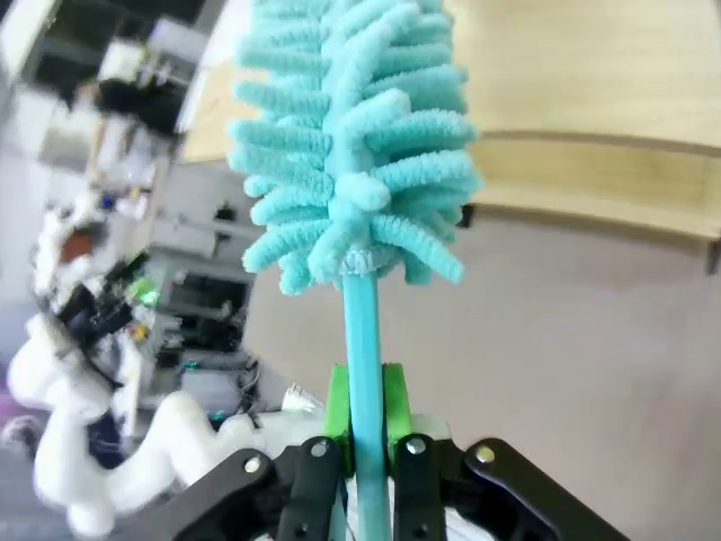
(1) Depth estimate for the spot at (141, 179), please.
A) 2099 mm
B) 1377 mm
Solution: A
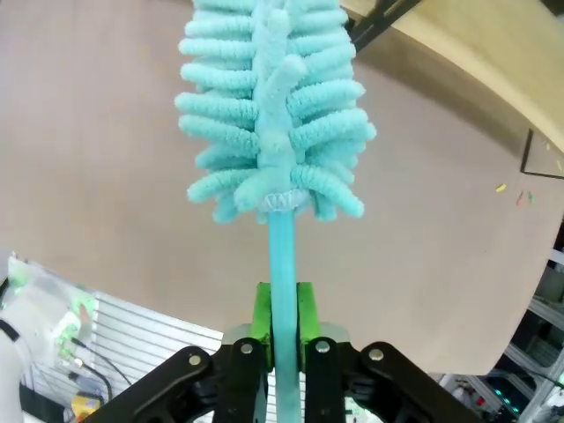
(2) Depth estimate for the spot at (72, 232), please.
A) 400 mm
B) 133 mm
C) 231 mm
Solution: A
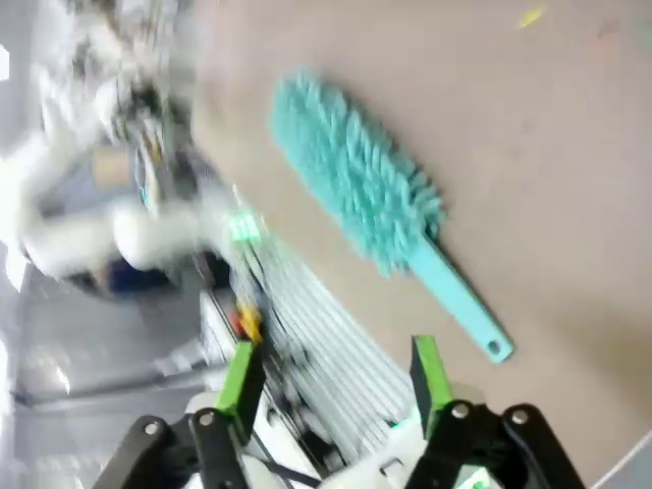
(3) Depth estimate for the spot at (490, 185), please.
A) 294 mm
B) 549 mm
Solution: A
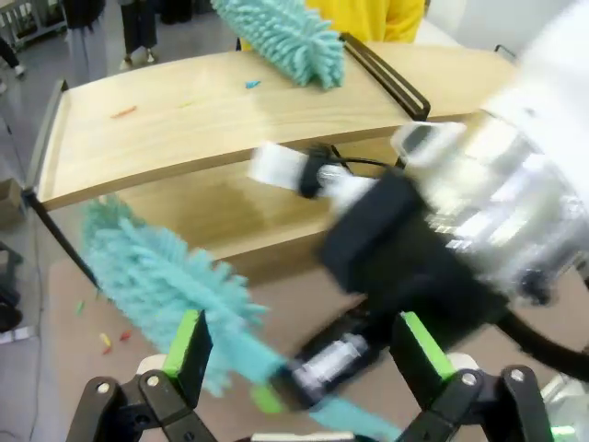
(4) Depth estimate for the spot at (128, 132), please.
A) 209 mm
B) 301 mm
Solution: B
